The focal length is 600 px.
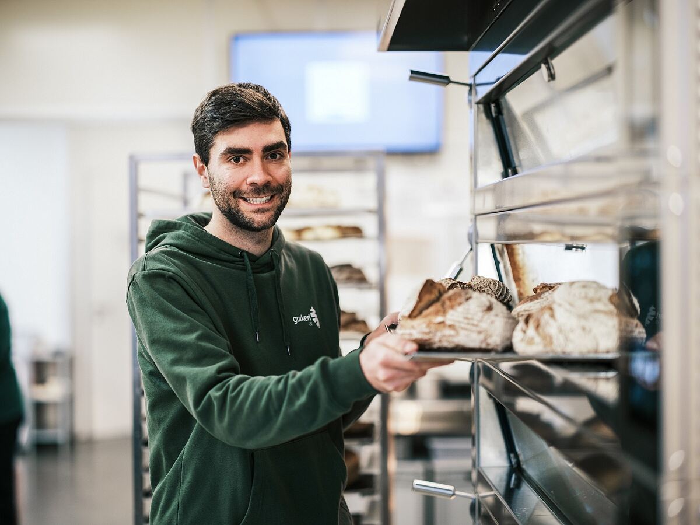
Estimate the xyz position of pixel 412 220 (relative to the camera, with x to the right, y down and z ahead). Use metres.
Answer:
(0.49, -0.33, 4.79)

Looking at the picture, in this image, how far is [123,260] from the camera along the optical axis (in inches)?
194

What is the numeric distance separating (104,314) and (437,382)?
2.73 meters

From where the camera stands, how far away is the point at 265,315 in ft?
4.63

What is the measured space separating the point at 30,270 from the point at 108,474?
1.90 meters

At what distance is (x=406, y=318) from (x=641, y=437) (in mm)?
399

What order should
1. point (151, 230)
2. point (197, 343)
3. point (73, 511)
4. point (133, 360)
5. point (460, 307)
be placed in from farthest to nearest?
point (73, 511) → point (133, 360) → point (151, 230) → point (197, 343) → point (460, 307)

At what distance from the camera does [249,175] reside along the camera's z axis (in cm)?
134

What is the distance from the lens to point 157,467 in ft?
4.41

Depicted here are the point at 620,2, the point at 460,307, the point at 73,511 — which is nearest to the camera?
the point at 620,2

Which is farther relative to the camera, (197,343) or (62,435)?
(62,435)

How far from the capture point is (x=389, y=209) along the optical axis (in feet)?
15.8

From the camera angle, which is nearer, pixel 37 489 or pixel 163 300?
pixel 163 300

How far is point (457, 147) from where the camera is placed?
464 centimetres

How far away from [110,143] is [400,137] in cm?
241

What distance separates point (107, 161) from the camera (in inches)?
196

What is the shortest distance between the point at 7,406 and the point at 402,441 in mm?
2046

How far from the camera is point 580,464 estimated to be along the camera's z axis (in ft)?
2.76

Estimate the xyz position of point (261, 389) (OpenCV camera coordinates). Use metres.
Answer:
(-0.15, 0.21, 0.99)

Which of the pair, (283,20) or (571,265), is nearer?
(571,265)

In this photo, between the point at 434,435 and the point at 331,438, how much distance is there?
7.50ft

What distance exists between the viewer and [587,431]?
2.38 ft

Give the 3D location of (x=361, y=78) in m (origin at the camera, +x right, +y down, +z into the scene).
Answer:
(0.08, -1.34, 4.39)
